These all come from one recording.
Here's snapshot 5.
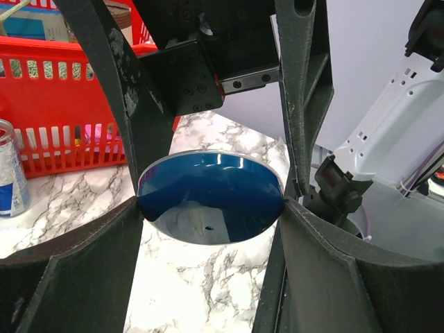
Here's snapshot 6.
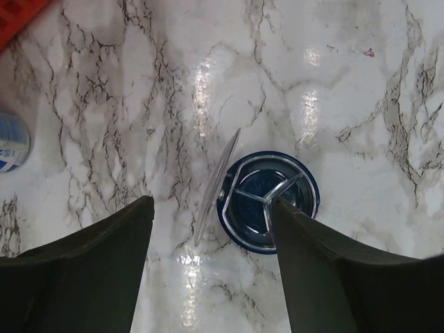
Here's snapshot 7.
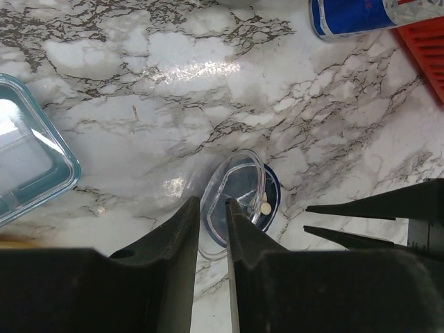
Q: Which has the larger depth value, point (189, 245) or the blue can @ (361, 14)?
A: the blue can @ (361, 14)
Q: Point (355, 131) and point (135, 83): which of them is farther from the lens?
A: point (355, 131)
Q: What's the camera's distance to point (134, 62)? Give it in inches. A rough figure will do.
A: 7 in
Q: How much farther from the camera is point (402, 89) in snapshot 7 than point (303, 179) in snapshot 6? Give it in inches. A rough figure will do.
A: 5 in
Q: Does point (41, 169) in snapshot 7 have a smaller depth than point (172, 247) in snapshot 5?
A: yes
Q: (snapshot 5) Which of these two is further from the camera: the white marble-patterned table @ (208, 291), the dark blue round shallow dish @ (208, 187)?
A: the white marble-patterned table
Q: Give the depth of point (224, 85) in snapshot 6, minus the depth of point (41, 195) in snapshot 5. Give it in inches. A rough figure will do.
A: -8 in
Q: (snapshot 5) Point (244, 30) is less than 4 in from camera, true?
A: no
